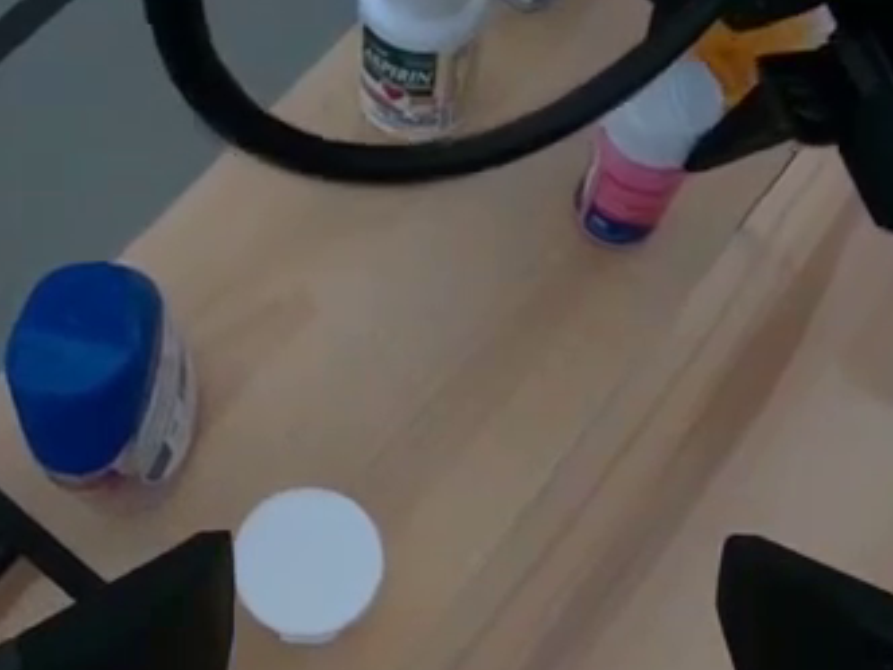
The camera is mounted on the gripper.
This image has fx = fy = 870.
(1) If motion from the white bottle at x=423, y=84's position to the pink bottle at x=652, y=130's position continued one more equal step, would it end up to the left or right of the pink bottle at x=652, y=130?
Solution: right
(2) Going to the pink bottle at x=652, y=130 after the white bottle at x=423, y=84, would the gripper head left or right?
Solution: right
